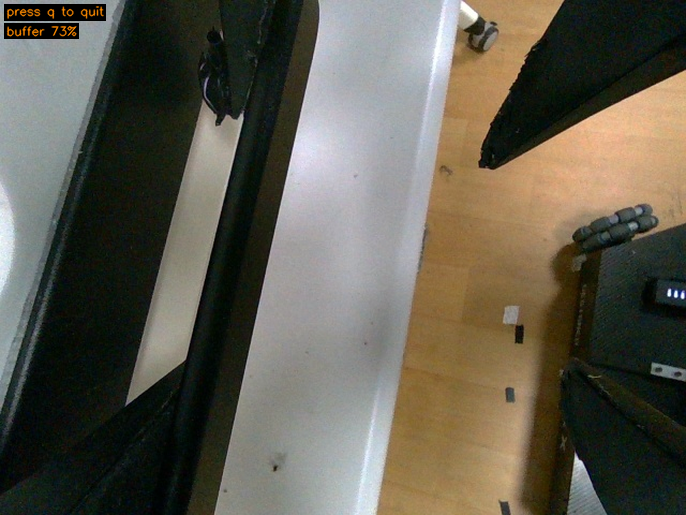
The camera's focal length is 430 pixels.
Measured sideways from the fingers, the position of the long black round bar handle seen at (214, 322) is 3.2cm to the left.
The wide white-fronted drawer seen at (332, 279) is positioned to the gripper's left.
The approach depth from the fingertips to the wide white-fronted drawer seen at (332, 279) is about 13.3cm.
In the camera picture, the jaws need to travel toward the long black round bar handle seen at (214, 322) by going up.
